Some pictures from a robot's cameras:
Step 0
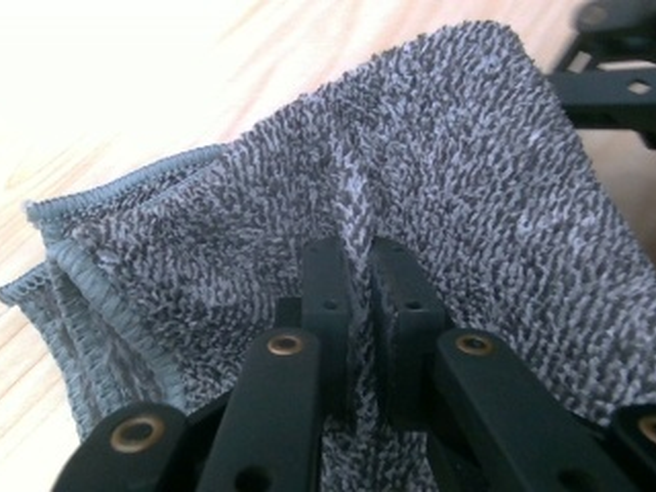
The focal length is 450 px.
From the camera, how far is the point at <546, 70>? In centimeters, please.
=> About 18.9 cm.
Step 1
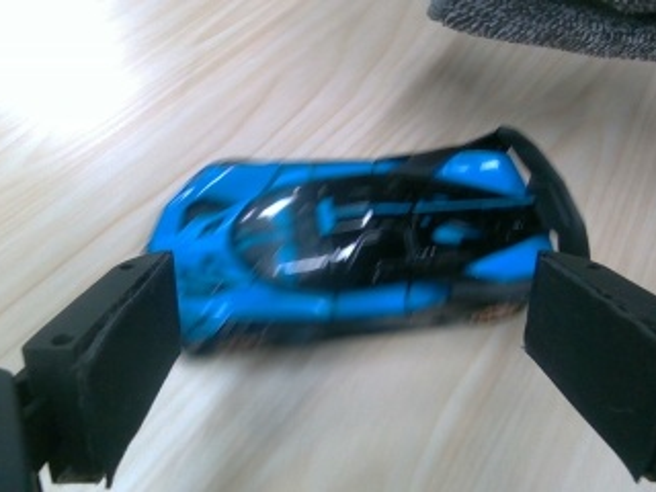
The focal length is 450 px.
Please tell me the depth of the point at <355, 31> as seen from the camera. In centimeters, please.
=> About 23.9 cm.
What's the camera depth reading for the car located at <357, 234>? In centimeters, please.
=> About 14.2 cm.
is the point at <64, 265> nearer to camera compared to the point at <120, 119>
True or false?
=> True.
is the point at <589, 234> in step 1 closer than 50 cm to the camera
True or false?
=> True.
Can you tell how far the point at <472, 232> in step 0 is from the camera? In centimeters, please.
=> About 9.9 cm.
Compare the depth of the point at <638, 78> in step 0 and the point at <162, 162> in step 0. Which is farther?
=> The point at <162, 162> in step 0.
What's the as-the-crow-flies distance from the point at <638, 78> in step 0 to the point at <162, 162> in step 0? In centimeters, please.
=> About 15.4 cm.
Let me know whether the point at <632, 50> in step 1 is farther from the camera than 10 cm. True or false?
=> True.
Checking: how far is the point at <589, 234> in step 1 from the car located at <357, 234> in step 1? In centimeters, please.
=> About 11.6 cm.
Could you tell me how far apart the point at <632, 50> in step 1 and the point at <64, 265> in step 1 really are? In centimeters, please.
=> About 21.8 cm.
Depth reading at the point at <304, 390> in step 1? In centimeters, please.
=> About 15.1 cm.
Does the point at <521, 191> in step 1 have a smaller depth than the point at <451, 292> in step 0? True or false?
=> False.
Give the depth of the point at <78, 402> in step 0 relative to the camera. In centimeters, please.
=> About 12.0 cm.
